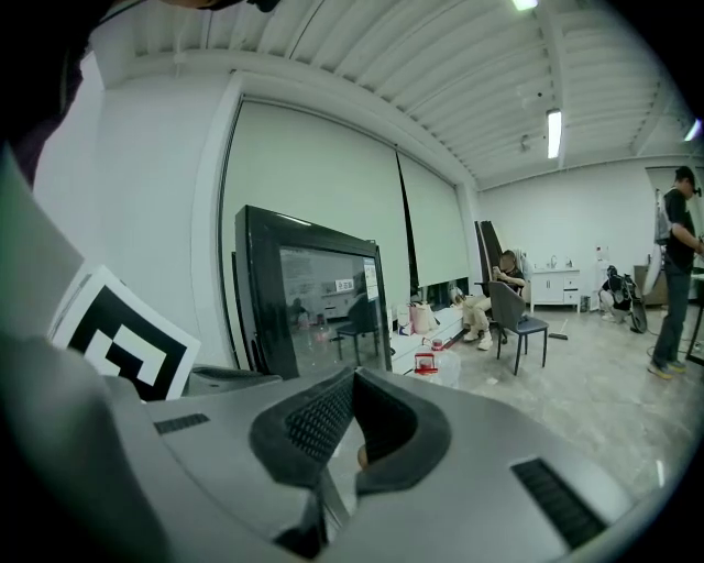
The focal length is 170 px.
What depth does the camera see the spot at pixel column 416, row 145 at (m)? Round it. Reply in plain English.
The z-distance from the camera to the spot at pixel column 416, row 145 is 1.8 m.
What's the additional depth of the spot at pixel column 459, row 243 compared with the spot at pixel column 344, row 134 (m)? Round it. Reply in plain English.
How much farther the spot at pixel column 459, row 243 is than the spot at pixel column 344, row 134 from the camera: 1.3 m.
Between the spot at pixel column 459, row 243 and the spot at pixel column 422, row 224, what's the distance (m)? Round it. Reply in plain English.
The 3D distance between the spot at pixel column 459, row 243 and the spot at pixel column 422, row 224 comes to 1.2 m.
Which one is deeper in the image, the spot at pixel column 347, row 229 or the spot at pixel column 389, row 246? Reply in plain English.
Looking at the spot at pixel column 389, row 246 and the spot at pixel column 347, row 229, the one further back is the spot at pixel column 389, row 246.
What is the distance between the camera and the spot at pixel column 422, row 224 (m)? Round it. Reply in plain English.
Looking through the camera, the spot at pixel column 422, row 224 is about 2.0 m away.
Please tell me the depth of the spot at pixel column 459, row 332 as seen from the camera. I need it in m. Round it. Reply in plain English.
From where the picture was taken, the spot at pixel column 459, row 332 is about 2.0 m away.
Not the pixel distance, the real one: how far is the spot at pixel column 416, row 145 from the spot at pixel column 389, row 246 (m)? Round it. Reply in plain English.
From the spot at pixel column 416, row 145 to the spot at pixel column 389, row 246 it is 1.6 m.
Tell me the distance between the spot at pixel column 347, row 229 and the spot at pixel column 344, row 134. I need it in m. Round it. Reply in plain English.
The Euclidean distance from the spot at pixel column 347, row 229 to the spot at pixel column 344, row 134 measures 1.1 m.
